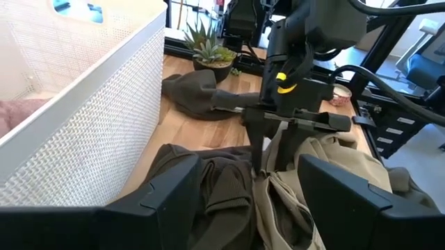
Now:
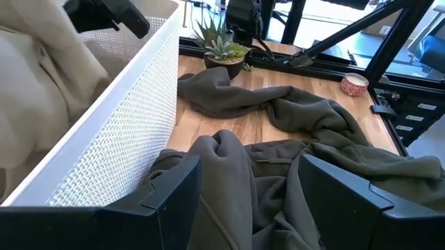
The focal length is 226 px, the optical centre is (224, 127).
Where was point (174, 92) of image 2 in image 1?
[157, 90]
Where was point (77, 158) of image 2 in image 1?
[40, 144]
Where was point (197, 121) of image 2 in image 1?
[180, 121]
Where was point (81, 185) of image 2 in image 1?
[45, 172]
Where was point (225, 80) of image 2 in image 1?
[211, 83]
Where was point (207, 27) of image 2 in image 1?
[197, 30]
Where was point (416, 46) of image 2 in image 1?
[404, 64]
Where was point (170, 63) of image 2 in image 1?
[153, 61]
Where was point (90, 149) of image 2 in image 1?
[55, 136]
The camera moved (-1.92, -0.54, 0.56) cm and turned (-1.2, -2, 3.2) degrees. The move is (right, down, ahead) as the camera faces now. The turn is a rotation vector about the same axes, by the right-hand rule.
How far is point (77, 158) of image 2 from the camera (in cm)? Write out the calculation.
Match in image 1: (40, 144)
Lens distortion: small
Corrected for the turn = (40, 144) rotated by (1.2, 2, -3.2) degrees = (54, 149)
Parallax in x = 54 − 77 = -23 px
Pixels from centre = 54 − 224 = -170 px
Depth = (focal length × move right − pixels from centre × move ahead) / parallax = (226 × (-1.92) − (-170) × 0.56) / (-23) = (-433.92 − (-95.2)) / (-23) = -338.72 / (-23) = 14.7 cm
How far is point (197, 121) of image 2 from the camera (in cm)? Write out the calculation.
Match in image 1: (180, 121)
Lens distortion: small
Corrected for the turn = (180, 121) rotated by (1.2, 2, -3.2) degrees = (188, 119)
Parallax in x = 188 − 197 = -9 px, too small to triangulate
Depth by eye ≈ 47.8 cm
